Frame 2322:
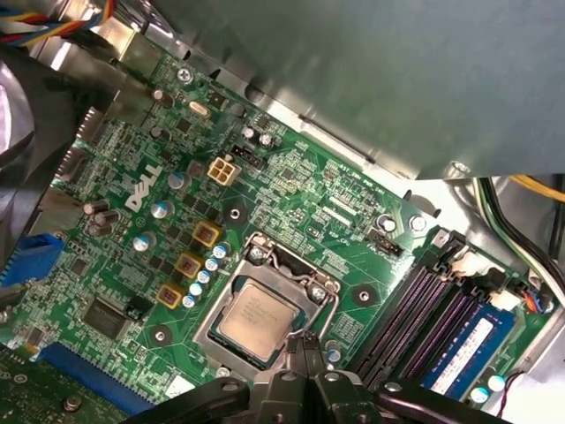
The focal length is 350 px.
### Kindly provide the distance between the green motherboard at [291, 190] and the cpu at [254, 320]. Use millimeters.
66

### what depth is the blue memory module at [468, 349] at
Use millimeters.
155

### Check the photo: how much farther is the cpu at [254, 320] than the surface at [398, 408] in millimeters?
75

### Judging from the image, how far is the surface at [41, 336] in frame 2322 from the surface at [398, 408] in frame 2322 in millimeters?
185

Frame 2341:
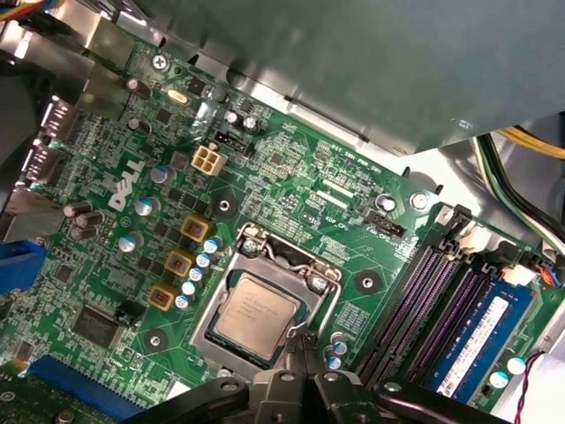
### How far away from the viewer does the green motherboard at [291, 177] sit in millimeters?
161

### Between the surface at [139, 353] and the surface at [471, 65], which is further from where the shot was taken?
surface at [139, 353]

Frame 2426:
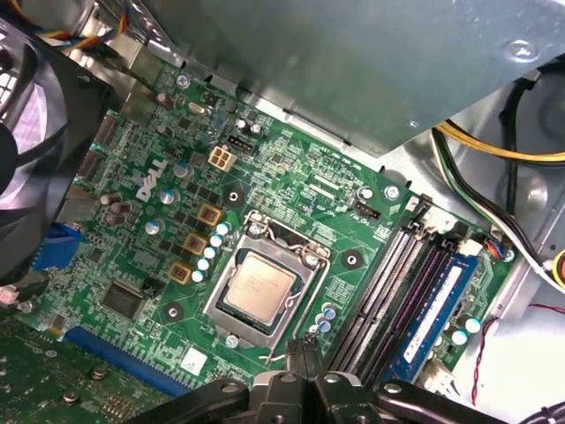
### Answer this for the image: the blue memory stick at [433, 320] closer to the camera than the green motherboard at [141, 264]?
yep

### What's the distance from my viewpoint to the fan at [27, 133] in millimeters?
146

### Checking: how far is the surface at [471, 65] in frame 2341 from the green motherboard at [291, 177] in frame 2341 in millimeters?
103

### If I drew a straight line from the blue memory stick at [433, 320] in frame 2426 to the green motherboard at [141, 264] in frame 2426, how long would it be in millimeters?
161

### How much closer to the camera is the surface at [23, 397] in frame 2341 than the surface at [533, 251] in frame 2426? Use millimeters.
31

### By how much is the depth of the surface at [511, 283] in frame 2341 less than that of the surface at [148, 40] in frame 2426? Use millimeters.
65

